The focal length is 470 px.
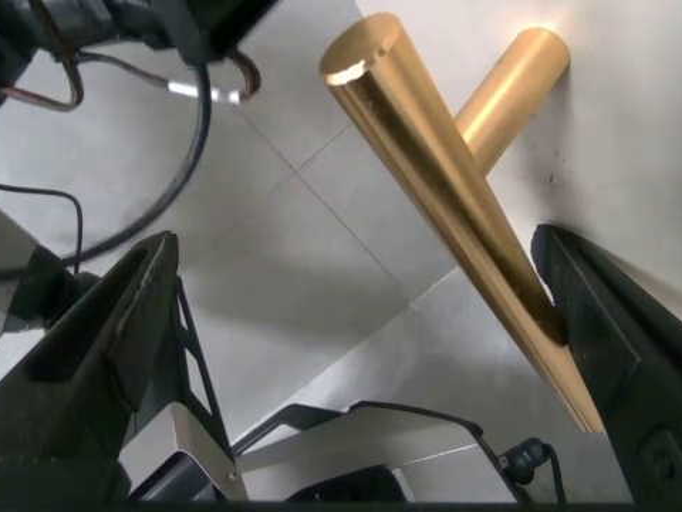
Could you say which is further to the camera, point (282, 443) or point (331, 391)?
point (331, 391)

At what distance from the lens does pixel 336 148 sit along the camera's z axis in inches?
25.40

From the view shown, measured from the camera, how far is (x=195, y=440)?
0.40 metres

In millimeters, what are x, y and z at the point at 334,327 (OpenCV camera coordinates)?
(-14, 138, 895)

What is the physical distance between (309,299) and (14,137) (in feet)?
1.62

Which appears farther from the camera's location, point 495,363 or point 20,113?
point 495,363

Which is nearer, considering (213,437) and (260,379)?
(213,437)

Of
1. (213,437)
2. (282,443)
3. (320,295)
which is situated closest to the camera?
(213,437)

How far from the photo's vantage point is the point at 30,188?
569mm

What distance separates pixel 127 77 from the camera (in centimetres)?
52.4

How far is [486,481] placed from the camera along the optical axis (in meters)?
0.45

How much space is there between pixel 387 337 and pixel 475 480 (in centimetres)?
45.0

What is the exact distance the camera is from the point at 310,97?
0.59 metres

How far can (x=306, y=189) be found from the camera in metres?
0.68

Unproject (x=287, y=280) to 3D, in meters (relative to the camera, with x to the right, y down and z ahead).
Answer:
(-0.092, 0.042, 0.787)

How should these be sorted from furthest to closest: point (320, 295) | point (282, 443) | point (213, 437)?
point (320, 295) → point (282, 443) → point (213, 437)

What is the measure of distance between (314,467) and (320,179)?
0.38 m

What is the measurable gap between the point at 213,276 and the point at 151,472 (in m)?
0.39

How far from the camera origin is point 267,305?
80.9 centimetres

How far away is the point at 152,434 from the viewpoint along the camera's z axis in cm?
39.7

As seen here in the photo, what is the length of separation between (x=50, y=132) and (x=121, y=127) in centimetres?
8.1

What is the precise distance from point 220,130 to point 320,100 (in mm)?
133

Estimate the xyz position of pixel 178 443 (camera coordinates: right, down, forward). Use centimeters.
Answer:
(-13.7, 15.7, 38.2)
